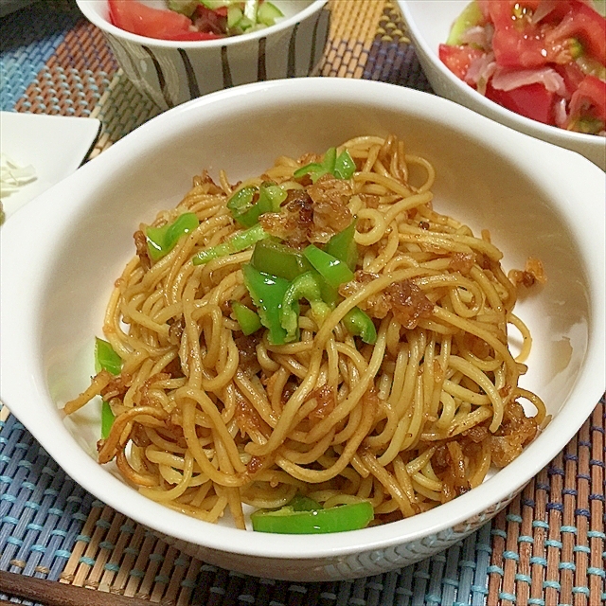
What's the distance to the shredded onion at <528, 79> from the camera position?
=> ~15.3 inches
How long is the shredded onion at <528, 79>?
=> ~1.1 inches
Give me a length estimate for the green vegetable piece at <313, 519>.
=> ~1.4 inches
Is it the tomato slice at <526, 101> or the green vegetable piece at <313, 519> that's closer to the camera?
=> The green vegetable piece
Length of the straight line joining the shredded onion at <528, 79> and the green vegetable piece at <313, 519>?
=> ~7.7 inches
